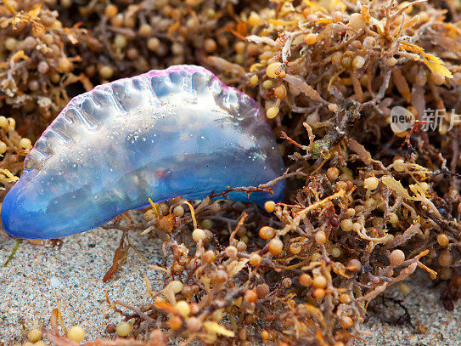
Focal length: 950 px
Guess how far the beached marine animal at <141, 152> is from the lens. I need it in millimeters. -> Approx. 274 mm
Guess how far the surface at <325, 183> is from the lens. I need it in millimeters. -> Approx. 277 mm
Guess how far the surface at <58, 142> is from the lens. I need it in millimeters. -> Approx. 274 mm
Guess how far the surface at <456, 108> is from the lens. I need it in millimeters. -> Approx. 300 mm
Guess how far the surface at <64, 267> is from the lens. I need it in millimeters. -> Approx. 284 mm
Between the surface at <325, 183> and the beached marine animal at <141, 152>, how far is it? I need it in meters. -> Approx. 0.054 m
